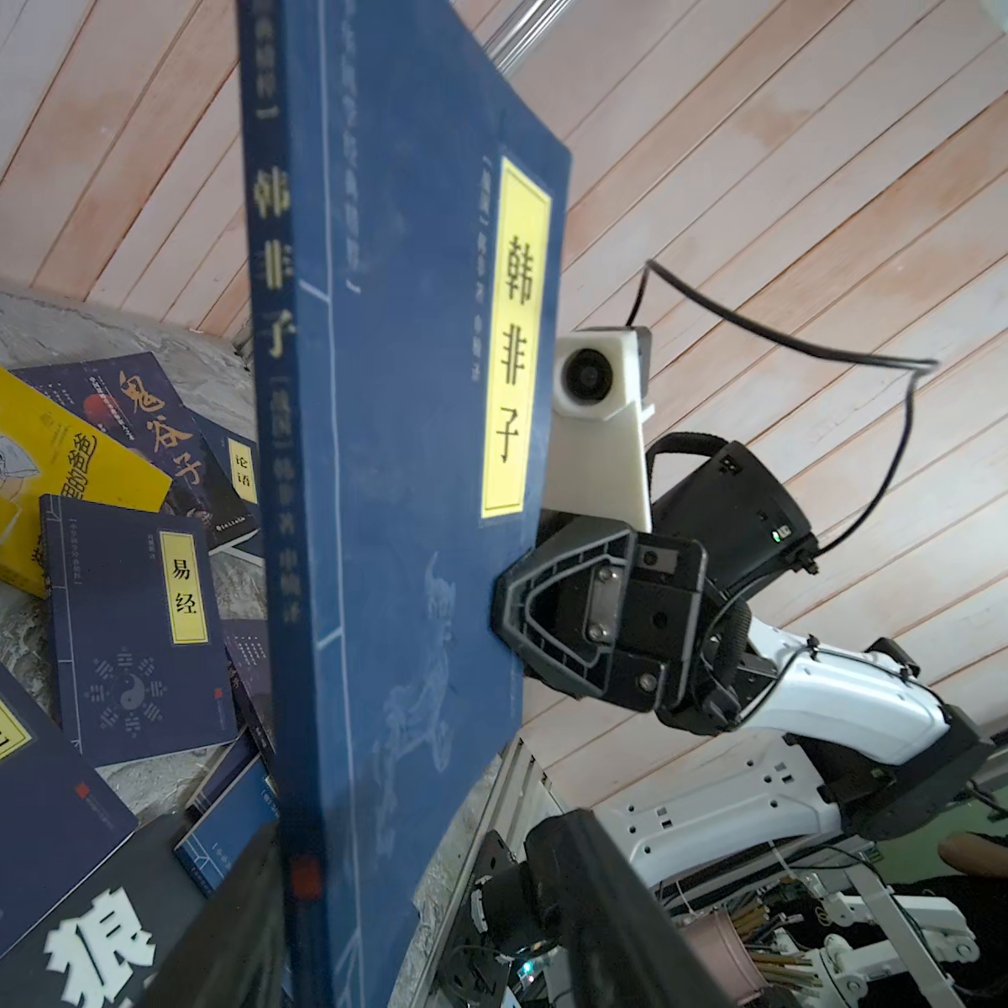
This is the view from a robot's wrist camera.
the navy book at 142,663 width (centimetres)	12.4
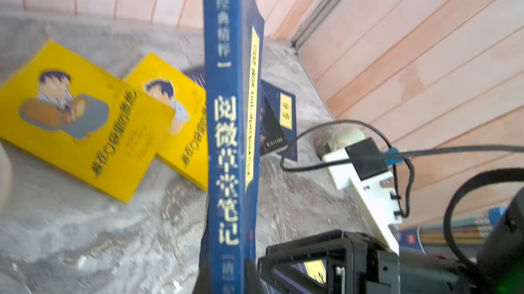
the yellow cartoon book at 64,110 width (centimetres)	14.3
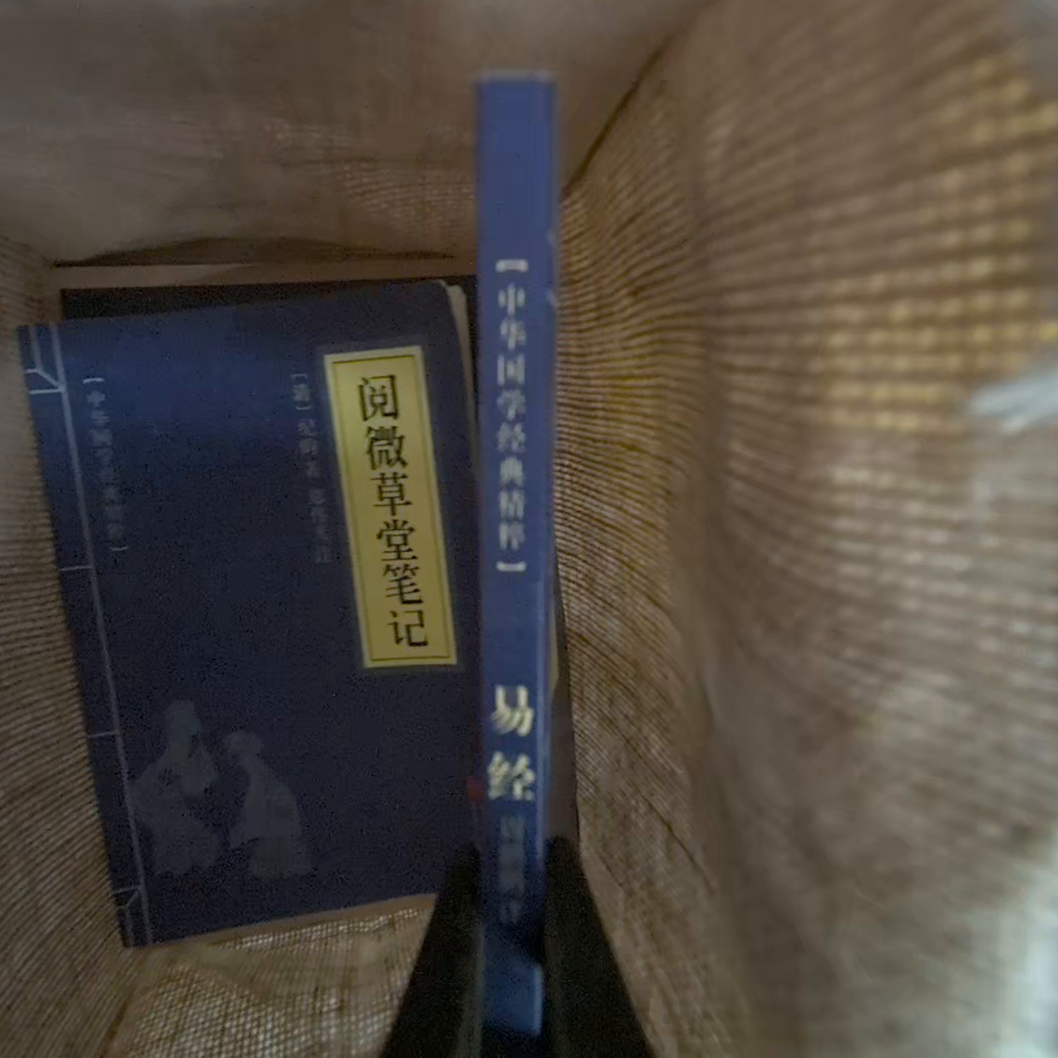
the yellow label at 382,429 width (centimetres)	2.8
